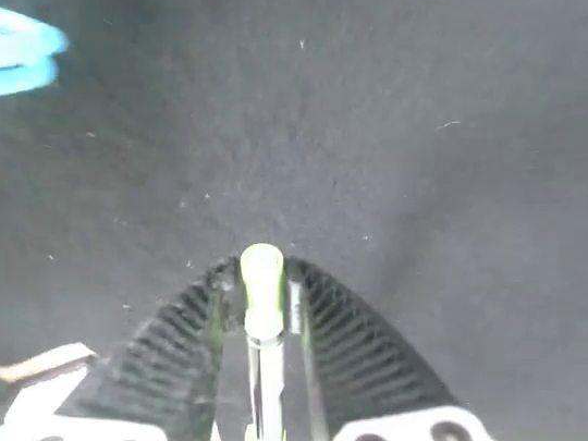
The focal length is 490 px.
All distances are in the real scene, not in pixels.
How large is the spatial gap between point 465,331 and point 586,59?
0.120 meters

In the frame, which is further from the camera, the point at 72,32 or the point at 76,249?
the point at 76,249

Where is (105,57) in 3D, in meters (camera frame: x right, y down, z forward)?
(-0.065, -0.056, 0.169)

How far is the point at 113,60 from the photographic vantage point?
16.9 cm

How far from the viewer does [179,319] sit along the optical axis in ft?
0.341

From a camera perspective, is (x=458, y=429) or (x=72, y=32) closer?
(x=458, y=429)

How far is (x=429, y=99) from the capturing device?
0.166 m

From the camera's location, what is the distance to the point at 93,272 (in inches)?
8.79

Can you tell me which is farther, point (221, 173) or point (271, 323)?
point (221, 173)

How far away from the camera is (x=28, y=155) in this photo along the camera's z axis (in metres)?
0.193

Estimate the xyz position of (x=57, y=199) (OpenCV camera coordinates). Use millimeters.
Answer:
(-98, -9, 203)

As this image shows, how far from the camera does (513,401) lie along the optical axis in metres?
0.241

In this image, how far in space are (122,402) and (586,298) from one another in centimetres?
19.0

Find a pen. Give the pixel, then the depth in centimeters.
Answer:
[262, 313], 12.4 centimeters

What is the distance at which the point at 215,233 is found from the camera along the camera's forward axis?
0.206 meters

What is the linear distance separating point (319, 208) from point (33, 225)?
0.405 ft

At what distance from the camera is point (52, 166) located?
195 millimetres

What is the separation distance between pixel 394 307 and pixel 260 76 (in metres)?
0.115
